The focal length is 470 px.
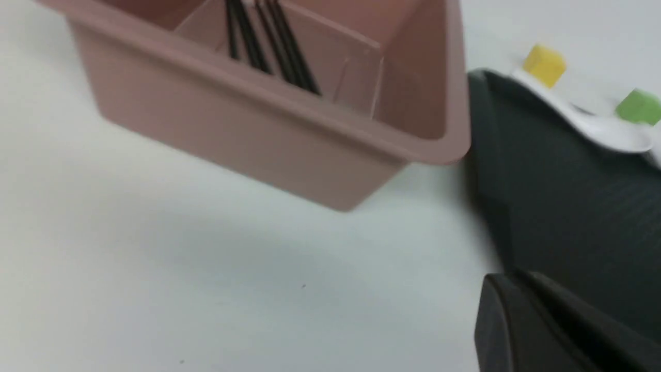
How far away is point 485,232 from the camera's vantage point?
0.34 metres

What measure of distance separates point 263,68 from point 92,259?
0.21 meters

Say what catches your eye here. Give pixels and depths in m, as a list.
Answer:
- bin (258, 123): 0.228 m
- tray (568, 206): 0.389 m

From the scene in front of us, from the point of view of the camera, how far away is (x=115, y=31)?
0.638 feet

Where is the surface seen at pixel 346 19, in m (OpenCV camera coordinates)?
(0.014, -0.167, 0.453)

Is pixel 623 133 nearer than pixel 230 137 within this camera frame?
No

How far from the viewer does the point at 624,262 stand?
1.196 ft

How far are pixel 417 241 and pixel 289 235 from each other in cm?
9.0

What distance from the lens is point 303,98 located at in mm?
211

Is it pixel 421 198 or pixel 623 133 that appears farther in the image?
pixel 623 133

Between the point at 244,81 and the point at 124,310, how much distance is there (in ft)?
0.37

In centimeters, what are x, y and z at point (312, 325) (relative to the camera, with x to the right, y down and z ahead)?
(-1.0, 6.8, 23.6)

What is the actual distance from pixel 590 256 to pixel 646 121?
1.030 feet

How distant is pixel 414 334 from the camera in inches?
10.13

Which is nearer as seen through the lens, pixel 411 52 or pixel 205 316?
pixel 205 316

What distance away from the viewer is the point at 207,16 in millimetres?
397

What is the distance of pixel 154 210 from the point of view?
0.25 metres

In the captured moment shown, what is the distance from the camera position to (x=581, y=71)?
64.2 cm
